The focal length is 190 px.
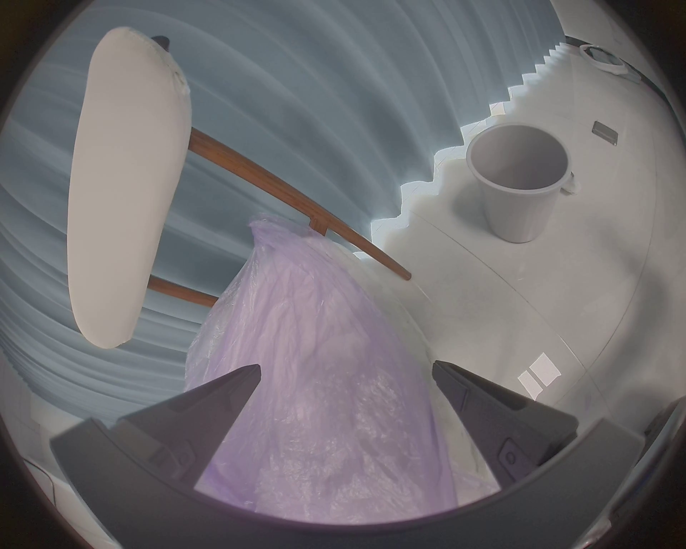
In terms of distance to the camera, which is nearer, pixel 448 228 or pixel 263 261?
pixel 263 261

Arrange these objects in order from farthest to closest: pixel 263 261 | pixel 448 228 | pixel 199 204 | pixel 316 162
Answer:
pixel 448 228 → pixel 316 162 → pixel 199 204 → pixel 263 261

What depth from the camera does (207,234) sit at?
38.9 cm

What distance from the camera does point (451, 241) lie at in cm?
50.3

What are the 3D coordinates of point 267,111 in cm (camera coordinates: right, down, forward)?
(-16.2, -35.4, 30.1)

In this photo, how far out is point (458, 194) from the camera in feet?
1.722

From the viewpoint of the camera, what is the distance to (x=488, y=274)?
402mm

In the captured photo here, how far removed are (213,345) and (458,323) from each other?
52.9 centimetres

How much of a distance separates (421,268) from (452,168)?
411 millimetres

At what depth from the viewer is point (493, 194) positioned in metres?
0.258

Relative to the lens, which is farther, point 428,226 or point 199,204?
point 428,226

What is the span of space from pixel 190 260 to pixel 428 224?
721 millimetres

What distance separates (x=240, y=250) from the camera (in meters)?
0.453

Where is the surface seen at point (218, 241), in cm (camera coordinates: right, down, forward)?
(-31.3, -8.5, 41.2)

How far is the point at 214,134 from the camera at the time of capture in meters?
0.261

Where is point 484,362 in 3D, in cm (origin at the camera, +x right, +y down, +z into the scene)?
(33.6, 20.7, 34.4)

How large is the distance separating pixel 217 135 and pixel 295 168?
0.651 feet

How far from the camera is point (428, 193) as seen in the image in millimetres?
611

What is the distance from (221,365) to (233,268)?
1.084 ft

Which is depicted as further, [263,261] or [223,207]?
[223,207]

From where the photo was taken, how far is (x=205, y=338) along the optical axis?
0.793 feet

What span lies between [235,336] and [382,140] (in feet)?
1.948

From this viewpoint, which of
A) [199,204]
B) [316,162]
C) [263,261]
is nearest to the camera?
[263,261]
